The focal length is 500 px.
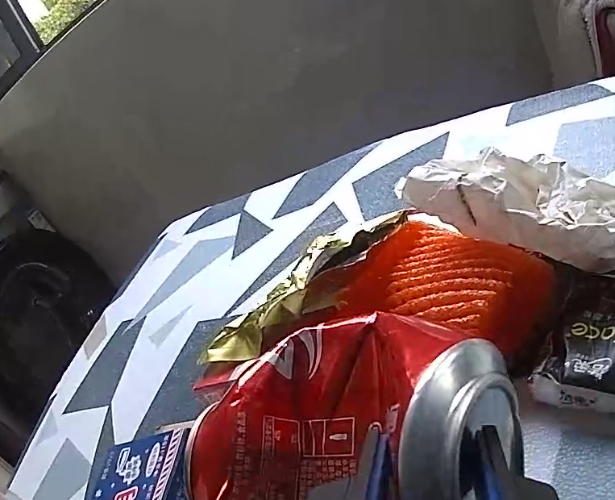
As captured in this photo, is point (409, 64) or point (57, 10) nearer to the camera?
point (409, 64)

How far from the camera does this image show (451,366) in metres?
0.10

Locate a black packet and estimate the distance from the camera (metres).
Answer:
(604, 347), 0.162 metres

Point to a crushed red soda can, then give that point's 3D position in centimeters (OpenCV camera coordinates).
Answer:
(309, 452), at (-0.1, 5.8, 13.5)

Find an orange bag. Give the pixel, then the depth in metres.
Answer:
[455,275], 0.219 metres

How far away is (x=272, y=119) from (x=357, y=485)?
3.811ft

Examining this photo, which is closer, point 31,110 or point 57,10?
point 31,110

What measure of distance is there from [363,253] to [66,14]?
6.11 meters

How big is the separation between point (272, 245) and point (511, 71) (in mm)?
958

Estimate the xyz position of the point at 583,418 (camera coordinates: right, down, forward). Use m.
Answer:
(0.106, 0.065, 0.164)

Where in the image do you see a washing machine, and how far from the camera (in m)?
(3, 307), 0.912 m

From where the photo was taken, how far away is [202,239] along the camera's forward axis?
64.1 centimetres

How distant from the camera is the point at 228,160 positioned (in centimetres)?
122.7

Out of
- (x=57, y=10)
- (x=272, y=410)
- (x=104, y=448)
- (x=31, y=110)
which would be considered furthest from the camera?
(x=57, y=10)

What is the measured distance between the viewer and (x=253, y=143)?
121.3 centimetres

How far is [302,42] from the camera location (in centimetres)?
110.8

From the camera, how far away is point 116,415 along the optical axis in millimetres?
407

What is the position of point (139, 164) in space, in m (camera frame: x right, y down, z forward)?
(-0.433, -0.223, 1.201)

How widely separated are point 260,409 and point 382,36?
1.13 metres

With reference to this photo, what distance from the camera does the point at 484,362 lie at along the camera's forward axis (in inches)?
4.33

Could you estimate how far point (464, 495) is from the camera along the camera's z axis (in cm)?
9.4
